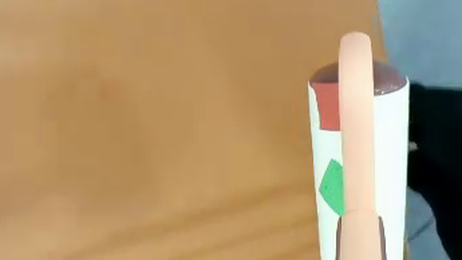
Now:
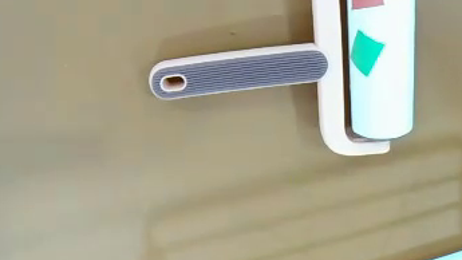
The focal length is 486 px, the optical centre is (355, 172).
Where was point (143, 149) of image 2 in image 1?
[37, 209]
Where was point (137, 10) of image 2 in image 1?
[22, 95]
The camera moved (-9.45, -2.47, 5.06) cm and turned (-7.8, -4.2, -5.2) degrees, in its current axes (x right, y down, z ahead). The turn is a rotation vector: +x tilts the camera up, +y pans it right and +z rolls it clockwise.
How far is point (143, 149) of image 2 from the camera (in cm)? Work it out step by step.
In image 1: (37, 209)
Lens distortion: too large to triangulate
Estimated depth ≈ 31.6 cm
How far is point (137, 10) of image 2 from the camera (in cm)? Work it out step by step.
In image 1: (22, 95)
Lens distortion: too large to triangulate
Estimated depth ≈ 27.4 cm
